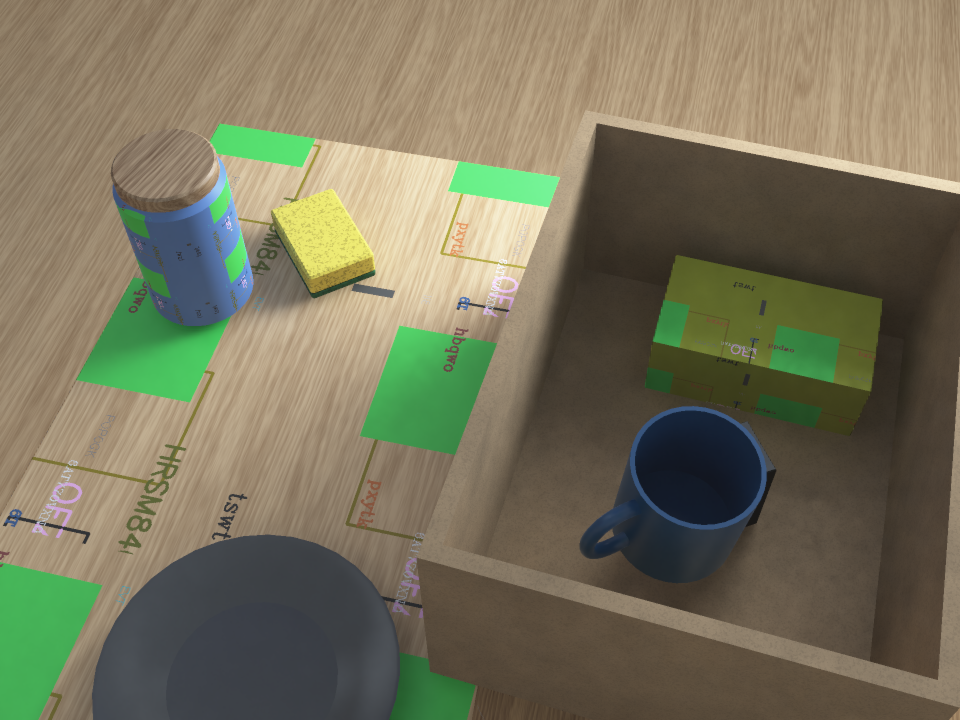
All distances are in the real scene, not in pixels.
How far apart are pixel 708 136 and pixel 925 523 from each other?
12.82 inches

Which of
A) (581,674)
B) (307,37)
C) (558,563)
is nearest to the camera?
(581,674)

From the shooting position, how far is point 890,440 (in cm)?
88.9

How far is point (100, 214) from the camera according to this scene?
2.331 metres

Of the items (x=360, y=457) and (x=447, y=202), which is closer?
(x=360, y=457)

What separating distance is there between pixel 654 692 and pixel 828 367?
29.7cm

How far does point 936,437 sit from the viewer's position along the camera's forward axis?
0.740 m

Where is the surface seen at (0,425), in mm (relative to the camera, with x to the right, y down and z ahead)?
(-854, 117, 2018)

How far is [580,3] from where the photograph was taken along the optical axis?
274.4 centimetres

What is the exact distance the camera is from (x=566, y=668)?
70.6cm

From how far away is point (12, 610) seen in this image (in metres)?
0.814

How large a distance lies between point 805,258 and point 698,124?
164.0 cm

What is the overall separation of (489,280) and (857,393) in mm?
327

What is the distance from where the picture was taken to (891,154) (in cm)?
241.4

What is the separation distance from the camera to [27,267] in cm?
224.5

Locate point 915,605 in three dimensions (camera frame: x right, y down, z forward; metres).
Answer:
(0.265, 0.149, 0.688)

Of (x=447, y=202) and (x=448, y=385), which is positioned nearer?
(x=448, y=385)
